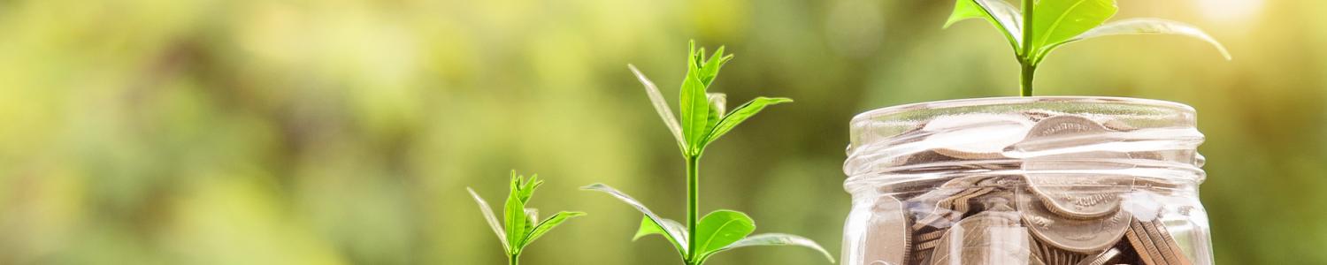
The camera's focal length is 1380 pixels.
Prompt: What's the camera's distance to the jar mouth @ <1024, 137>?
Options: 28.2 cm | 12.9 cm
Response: 28.2 cm

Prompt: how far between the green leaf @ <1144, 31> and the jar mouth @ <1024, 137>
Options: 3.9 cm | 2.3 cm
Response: 3.9 cm

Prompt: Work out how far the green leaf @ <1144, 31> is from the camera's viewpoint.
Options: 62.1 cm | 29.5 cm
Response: 29.5 cm

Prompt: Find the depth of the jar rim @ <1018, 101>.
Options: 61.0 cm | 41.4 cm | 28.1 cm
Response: 28.1 cm

